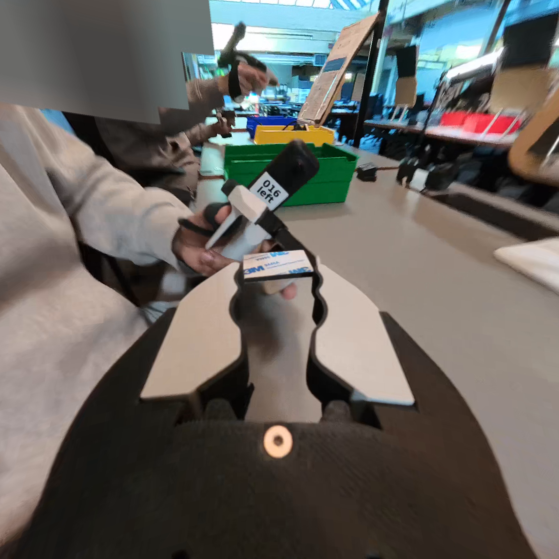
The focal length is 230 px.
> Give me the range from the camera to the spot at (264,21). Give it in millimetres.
The depth is 4955 millimetres.
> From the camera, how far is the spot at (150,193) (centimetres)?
It's 32.0 centimetres away.
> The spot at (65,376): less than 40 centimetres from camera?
Yes.
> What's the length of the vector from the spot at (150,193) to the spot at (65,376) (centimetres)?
23.3 centimetres
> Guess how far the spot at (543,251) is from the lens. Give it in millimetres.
Estimated at 380 millimetres.
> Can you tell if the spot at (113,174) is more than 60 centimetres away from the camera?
No.
